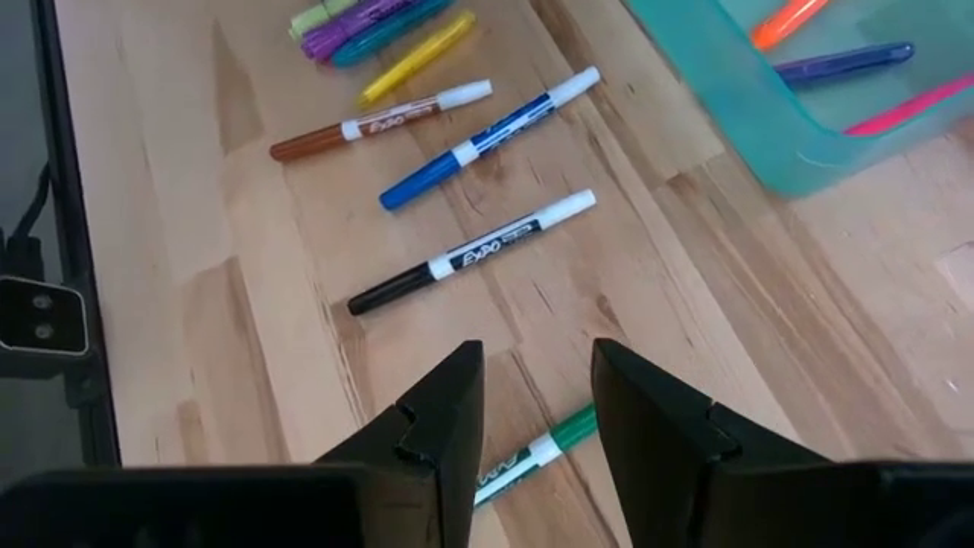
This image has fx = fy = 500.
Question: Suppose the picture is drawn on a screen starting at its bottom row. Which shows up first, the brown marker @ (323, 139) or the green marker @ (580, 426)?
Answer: The green marker.

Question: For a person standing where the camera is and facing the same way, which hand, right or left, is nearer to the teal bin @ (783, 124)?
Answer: Right.

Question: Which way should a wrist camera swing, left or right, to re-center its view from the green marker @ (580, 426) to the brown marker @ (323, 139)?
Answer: Left.

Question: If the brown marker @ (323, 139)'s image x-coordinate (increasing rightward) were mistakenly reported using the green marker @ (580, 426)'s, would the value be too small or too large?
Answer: Too large.

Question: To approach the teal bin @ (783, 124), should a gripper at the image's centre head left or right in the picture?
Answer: Right.

